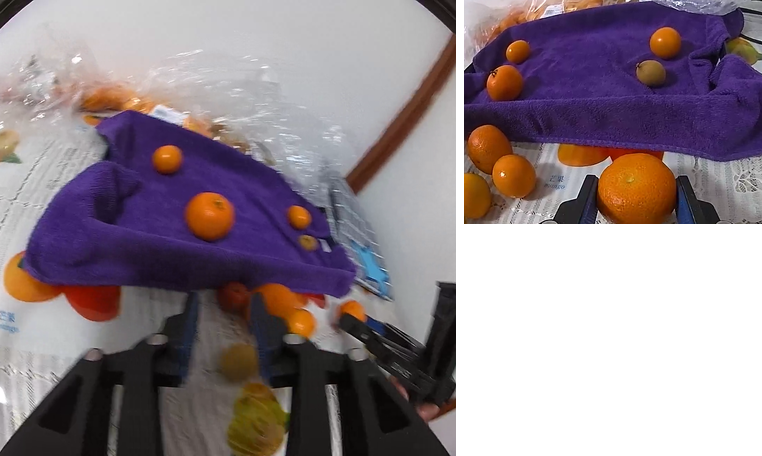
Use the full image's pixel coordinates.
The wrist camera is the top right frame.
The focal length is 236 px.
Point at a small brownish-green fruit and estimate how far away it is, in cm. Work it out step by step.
Pixel: (650, 71)
Edges: (636, 73), (666, 73)
Span in pixels = 666 - 636 = 30 px
Physical span ≈ 2.5 cm
Depth = focal length × physical span / span in pixels = 236 × 2.5 / 30 = 19.7 cm
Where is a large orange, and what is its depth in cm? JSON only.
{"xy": [636, 192], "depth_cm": 9.9}
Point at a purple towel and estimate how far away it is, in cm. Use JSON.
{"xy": [610, 87], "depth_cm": 21.5}
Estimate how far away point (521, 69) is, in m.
0.280
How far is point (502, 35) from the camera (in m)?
0.323
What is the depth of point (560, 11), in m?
0.372
